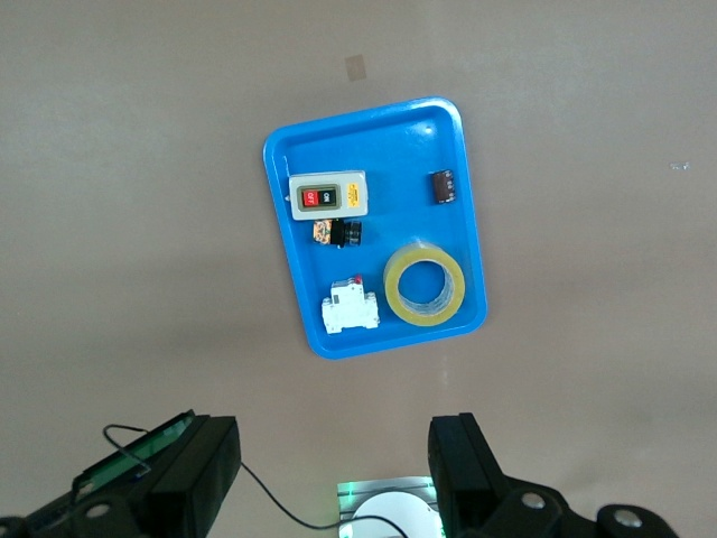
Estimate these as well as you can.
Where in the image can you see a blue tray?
(313, 296)

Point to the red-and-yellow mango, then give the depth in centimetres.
I can't answer that: there isn't a red-and-yellow mango in the photo.

